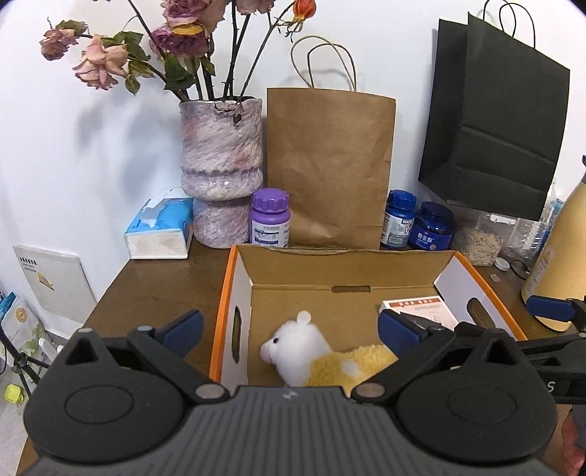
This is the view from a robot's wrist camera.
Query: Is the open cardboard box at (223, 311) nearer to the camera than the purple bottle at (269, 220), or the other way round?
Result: The open cardboard box.
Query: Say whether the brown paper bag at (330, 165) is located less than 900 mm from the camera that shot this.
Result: Yes.
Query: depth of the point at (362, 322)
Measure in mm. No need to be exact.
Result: 330 mm.
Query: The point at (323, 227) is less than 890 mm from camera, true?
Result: Yes.
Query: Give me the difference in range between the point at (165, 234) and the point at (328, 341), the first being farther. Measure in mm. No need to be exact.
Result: 85 mm.
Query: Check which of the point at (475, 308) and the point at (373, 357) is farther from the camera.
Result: The point at (475, 308).
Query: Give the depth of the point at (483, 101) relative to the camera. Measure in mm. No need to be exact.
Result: 300 mm.
